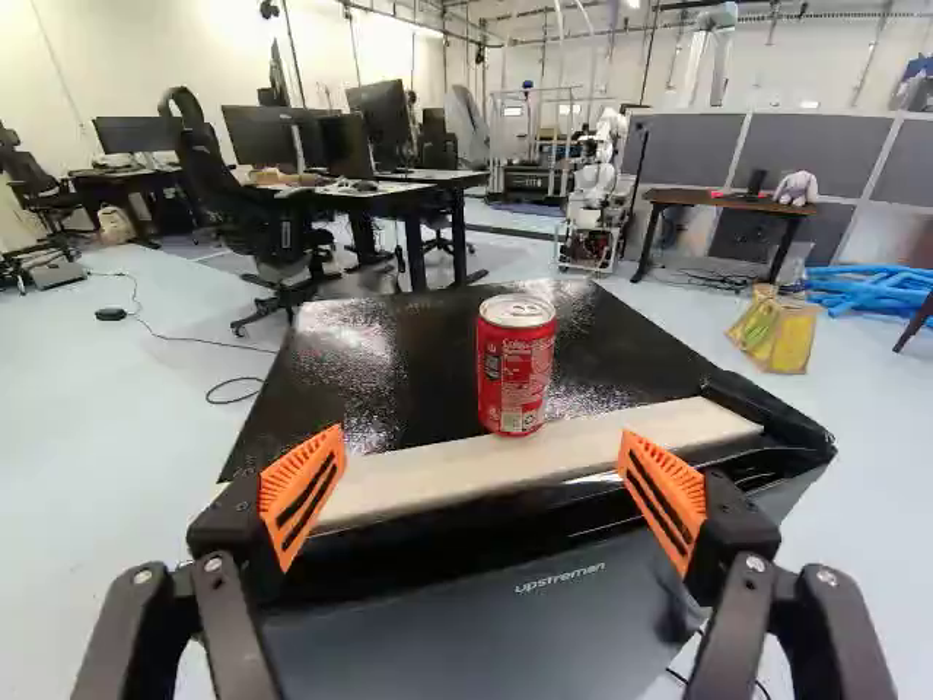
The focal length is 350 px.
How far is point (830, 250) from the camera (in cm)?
259.7
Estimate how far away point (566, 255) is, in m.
3.06
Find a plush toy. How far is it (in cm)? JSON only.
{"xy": [798, 190], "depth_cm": 222.9}
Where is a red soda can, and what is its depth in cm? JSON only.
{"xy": [516, 324], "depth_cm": 22.9}
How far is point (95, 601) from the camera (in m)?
0.88
